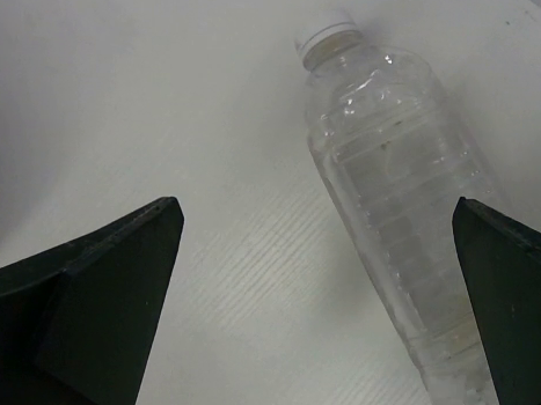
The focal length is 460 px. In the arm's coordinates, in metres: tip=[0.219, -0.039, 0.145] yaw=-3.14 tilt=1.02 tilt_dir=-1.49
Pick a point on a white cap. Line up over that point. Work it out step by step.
White cap: at (330, 22)
Spot straight below the gripper: (338, 212)
Gap right in the image ≈ -0.005 m
Gap up in the image ≈ 0.109 m
Image right, in the arm's axes = (cos(yaw), sin(yaw)) = (cos(-3.14), sin(-3.14)) = (-1.000, -0.002)
Image up, in the arm's axes = (-sin(yaw), cos(yaw)) = (0.002, -1.000)
Move = gap right × image right + gap up × image up = -0.005 × (-1.000, -0.002) + 0.109 × (0.002, -1.000) = (0.005, -0.109) m
New position = tip + move = (0.219, -0.039) + (0.005, -0.109) = (0.224, -0.148) m
Length of the move = √(0.005² + (-0.109)²) = 0.109 m
Already lined up (within 0.02 m)? 0.109 ≥ 0.02, so no
